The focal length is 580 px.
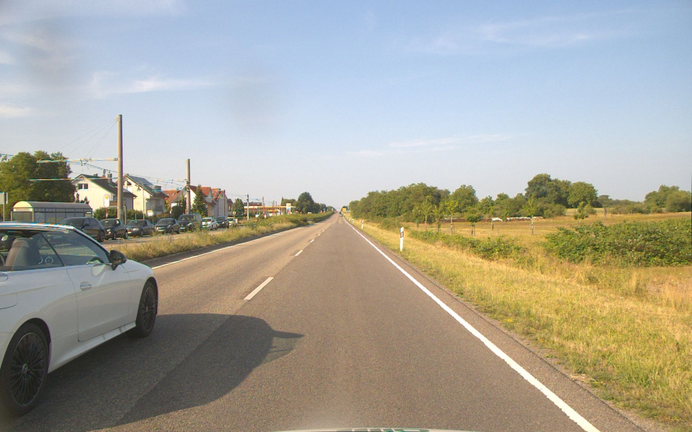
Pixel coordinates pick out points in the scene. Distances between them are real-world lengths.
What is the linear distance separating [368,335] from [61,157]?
68.5 m

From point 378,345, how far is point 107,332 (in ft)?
10.4

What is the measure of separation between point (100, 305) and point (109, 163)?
56330 millimetres

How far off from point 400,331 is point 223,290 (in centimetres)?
566

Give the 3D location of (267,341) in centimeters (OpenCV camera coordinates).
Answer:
(-109, 159, 754)

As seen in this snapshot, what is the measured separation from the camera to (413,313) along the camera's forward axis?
988 centimetres

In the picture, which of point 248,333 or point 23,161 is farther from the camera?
point 23,161

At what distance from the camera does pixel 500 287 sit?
13.6m

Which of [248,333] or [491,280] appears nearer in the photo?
[248,333]

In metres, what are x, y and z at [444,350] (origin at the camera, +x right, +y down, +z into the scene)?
(1.13, 1.60, 7.09)

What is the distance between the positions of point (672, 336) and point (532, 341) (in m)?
1.97

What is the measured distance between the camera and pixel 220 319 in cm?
896

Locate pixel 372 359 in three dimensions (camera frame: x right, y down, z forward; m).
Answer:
(0.23, 1.57, 6.51)

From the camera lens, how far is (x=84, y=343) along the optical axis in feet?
17.6

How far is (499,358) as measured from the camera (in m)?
6.58

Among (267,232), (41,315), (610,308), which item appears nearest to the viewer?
(41,315)

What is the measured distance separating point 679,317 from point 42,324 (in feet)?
32.9

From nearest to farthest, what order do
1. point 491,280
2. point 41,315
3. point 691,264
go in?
point 41,315, point 491,280, point 691,264

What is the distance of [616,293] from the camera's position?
14132 millimetres

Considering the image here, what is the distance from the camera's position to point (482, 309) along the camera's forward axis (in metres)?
10.7

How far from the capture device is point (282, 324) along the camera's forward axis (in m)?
8.61

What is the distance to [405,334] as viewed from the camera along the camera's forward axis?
7996mm
